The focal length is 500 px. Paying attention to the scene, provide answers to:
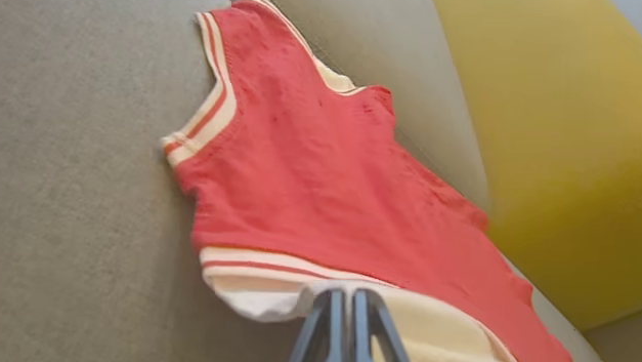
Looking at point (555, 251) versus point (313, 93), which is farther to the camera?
point (555, 251)

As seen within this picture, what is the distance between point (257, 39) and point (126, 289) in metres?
0.211

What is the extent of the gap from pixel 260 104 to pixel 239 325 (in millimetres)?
136

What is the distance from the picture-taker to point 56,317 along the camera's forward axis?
164 mm

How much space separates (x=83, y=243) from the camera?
0.607ft

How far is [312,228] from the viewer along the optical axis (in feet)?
0.771

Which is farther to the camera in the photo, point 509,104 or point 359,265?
point 509,104

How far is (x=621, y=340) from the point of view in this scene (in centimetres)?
85.5

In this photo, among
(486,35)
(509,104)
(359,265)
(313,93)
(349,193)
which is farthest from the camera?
(486,35)

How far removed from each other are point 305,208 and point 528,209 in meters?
0.629

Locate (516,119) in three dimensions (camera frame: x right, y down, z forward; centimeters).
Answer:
(35.3, -11.1, 90.4)

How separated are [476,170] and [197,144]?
628mm

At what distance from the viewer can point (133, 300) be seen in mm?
187

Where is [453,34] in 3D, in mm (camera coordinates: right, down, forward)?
(314, -347, 1211)

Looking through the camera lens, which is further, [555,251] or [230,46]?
[555,251]

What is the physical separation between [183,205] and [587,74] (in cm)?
83.7

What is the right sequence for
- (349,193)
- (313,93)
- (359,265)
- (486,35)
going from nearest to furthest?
(359,265)
(349,193)
(313,93)
(486,35)

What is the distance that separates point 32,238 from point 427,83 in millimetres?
669

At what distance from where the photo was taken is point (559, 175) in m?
0.769

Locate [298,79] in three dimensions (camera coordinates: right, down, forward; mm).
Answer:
(-14, -64, 326)

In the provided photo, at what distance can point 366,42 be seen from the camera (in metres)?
0.661

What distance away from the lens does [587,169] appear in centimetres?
74.2

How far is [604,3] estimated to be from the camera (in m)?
1.027
